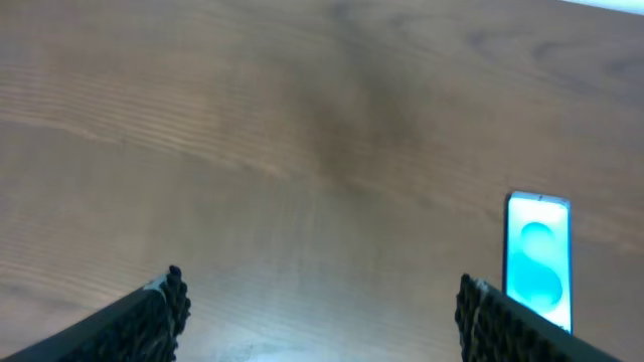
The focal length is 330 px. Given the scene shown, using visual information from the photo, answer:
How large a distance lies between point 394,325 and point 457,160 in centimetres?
21.2

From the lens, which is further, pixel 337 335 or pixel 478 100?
pixel 478 100

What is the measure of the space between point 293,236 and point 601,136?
0.420 m

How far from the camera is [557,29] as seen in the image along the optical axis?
46.4cm

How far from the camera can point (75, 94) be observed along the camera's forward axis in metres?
0.421

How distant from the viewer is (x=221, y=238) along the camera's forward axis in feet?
1.247

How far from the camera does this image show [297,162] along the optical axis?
40.5cm

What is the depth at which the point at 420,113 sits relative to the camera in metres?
0.426

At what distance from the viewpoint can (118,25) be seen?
1.471 ft

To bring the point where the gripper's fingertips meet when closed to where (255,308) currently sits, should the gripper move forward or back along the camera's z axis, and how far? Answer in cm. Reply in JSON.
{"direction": "forward", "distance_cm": 26.7}

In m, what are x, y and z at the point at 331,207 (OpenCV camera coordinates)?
(0.008, 0.032, 0.392)

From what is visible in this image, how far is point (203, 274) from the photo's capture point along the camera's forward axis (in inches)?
14.57

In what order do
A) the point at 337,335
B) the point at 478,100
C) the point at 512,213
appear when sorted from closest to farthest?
the point at 337,335, the point at 512,213, the point at 478,100

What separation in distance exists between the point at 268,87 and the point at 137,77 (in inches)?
6.86

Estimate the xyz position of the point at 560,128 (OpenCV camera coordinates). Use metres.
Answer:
(0.310, -0.070, 0.425)

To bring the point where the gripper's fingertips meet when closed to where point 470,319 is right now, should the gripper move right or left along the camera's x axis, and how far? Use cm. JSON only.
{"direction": "right", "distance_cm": 4.3}

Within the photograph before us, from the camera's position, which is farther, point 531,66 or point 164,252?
point 531,66

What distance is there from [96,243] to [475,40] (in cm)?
55.3

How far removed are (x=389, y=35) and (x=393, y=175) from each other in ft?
0.664

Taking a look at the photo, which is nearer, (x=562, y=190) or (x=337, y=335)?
(x=337, y=335)

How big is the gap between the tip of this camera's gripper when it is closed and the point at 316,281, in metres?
0.287

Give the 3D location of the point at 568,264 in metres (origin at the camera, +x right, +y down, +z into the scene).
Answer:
(0.281, 0.097, 0.374)

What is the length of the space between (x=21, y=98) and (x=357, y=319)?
0.504 metres

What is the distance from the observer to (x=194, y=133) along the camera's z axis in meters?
0.412

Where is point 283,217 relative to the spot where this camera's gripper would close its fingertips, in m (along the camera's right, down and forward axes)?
(-0.048, 0.009, 0.293)

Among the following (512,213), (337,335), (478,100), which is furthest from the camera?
(478,100)

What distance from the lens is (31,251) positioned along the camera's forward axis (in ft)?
1.218
